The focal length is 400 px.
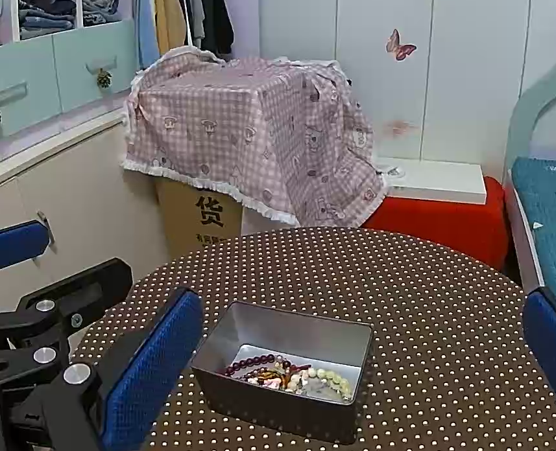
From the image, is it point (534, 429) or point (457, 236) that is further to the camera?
point (457, 236)

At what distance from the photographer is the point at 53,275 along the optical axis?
3.297 feet

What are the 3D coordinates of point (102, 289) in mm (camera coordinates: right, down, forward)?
(-75, 28, 158)

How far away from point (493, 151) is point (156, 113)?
134.2 cm

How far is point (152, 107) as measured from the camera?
1180mm

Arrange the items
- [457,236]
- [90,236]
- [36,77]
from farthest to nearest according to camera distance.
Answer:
[457,236] → [90,236] → [36,77]

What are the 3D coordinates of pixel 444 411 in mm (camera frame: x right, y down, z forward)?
(145, 180, 324)

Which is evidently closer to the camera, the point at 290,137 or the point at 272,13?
the point at 290,137

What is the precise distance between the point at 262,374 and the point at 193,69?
4.230ft

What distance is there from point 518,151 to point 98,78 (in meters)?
1.627

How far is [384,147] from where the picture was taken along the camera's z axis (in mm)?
1696

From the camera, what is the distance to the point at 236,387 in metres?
0.316

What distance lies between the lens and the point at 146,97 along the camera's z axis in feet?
3.848

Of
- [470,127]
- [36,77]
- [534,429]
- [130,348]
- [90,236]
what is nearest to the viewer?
[130,348]

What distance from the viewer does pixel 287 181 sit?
1205 mm

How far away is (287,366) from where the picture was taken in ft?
1.302

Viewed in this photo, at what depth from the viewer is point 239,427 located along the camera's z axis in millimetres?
344

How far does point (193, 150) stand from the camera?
119.7 cm

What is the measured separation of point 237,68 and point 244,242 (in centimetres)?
97.0

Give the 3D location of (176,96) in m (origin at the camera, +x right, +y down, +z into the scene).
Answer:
(-0.318, -0.374, 1.139)

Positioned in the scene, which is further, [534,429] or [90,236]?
[90,236]

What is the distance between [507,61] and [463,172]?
1.634 ft

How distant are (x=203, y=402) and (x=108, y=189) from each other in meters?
0.956
